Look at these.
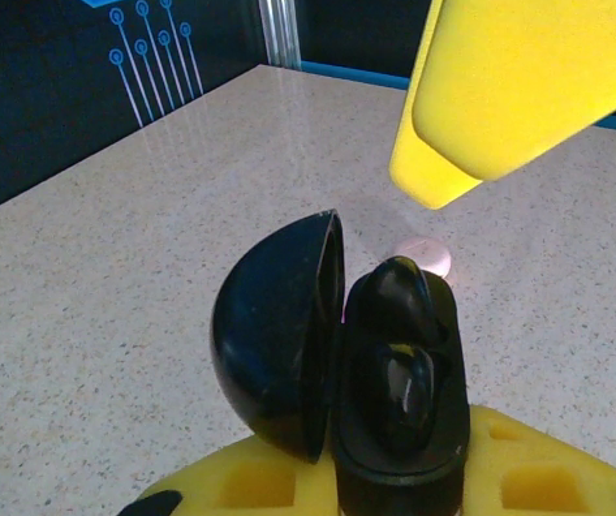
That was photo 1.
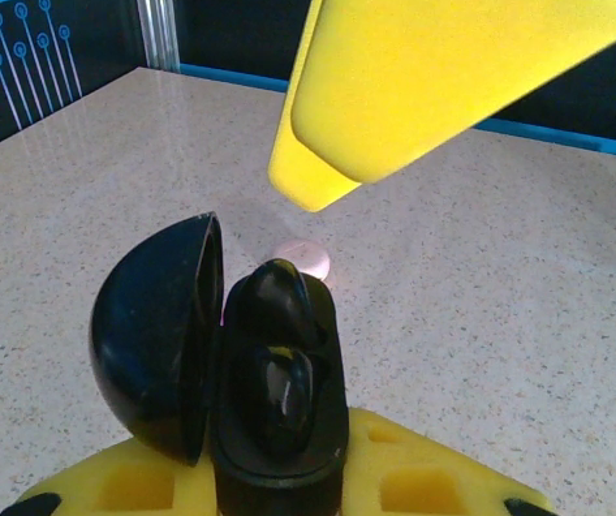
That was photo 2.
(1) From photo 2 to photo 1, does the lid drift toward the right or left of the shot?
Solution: right
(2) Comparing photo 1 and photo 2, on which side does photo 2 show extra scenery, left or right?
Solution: right
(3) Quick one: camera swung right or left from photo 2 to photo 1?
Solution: left
